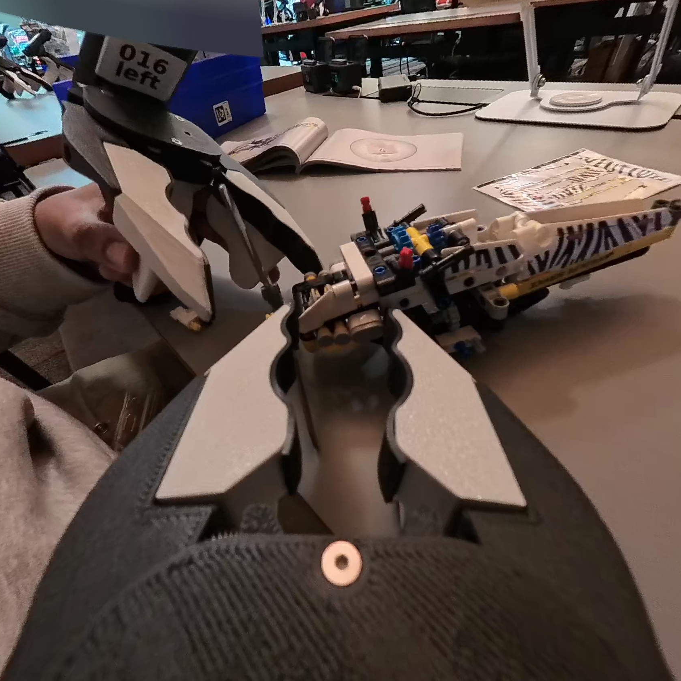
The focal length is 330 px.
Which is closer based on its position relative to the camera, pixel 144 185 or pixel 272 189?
pixel 144 185

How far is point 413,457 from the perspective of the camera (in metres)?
0.07

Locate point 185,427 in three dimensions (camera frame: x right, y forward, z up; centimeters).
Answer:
(-3.6, 7.7, -2.1)

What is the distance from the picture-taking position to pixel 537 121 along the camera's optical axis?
1.388 ft

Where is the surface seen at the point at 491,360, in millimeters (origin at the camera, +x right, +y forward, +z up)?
(81, 174, -11)

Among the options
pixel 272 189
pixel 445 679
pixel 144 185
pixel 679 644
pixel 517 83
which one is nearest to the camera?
pixel 445 679

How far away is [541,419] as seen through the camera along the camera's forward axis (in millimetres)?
147

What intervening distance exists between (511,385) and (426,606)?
13.7cm

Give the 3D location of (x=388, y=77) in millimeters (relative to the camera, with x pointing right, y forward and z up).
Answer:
(101, 674, 549)

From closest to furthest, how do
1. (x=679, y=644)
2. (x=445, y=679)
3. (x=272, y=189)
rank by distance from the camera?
(x=445, y=679), (x=679, y=644), (x=272, y=189)

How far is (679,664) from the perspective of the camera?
92mm

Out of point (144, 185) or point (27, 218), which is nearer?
point (144, 185)

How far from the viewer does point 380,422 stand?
15.7cm

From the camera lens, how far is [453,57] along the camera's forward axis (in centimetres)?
160.7

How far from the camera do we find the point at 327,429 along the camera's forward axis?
157 millimetres

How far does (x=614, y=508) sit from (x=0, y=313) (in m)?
0.36

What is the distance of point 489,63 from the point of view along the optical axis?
5.316 feet

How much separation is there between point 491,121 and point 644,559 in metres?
0.53

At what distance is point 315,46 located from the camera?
216.0 centimetres

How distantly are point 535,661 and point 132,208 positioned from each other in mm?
176

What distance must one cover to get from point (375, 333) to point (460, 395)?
0.07 metres

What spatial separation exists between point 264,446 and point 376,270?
3.84 inches
